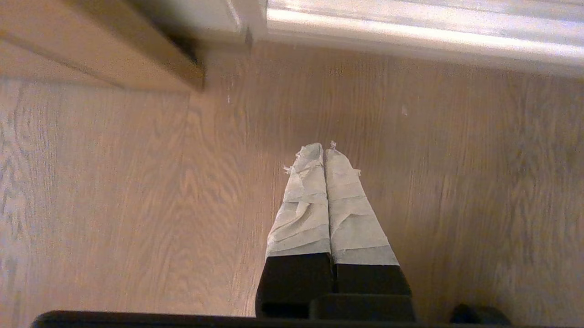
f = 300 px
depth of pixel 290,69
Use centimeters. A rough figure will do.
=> approx. 59 cm
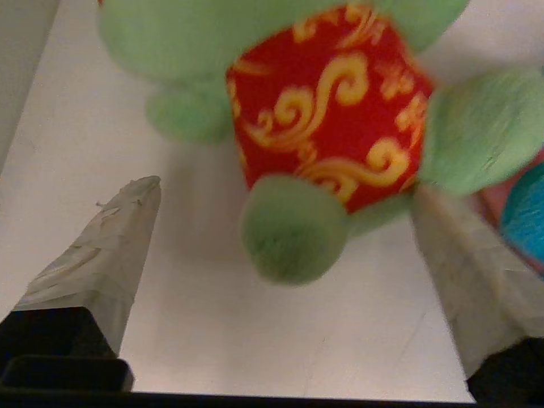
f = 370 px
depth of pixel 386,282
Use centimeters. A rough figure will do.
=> approx. 21 cm
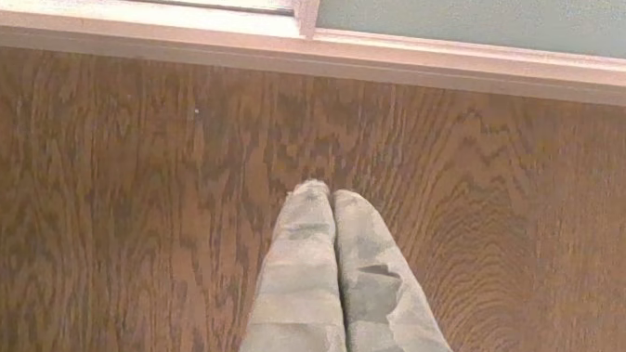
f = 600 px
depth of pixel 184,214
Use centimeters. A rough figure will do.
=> approx. 57 cm
